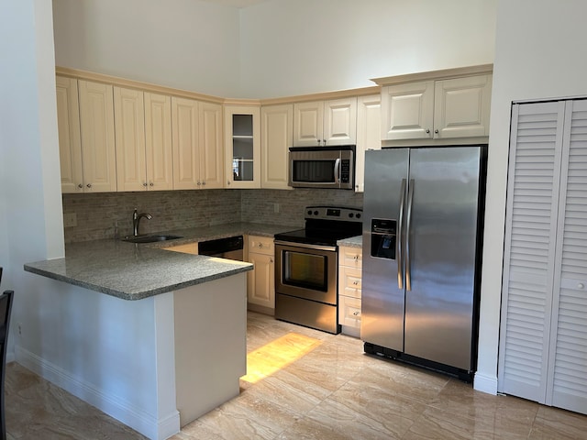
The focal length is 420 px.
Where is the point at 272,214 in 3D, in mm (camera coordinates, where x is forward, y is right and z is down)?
(5012, -246, -71)

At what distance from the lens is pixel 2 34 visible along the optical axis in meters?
2.97

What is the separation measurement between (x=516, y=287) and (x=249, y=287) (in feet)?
8.65

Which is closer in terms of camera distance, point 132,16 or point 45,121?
point 45,121

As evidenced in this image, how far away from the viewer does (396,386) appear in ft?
9.84

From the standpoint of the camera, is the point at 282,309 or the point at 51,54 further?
the point at 282,309

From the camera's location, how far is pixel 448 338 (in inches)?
121

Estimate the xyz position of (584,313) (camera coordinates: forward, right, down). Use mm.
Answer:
(2570, 1783, 570)

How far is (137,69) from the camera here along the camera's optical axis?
4086 mm

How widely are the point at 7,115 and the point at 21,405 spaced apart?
2.01m

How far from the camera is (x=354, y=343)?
147 inches

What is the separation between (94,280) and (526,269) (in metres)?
2.66

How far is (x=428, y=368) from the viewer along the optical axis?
3.24m

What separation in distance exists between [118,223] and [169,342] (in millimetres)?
2041

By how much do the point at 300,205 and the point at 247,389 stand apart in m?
2.29

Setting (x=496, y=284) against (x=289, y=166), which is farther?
(x=289, y=166)

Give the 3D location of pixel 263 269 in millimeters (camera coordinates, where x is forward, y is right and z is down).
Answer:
(4379, -311, 521)

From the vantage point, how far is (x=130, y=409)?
248 cm

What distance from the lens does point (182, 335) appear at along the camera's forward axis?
2424mm

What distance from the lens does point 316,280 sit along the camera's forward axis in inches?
157

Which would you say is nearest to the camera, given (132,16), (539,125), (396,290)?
(539,125)

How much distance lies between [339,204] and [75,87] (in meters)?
2.61

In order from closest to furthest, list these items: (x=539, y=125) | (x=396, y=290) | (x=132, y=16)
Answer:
(x=539, y=125), (x=396, y=290), (x=132, y=16)
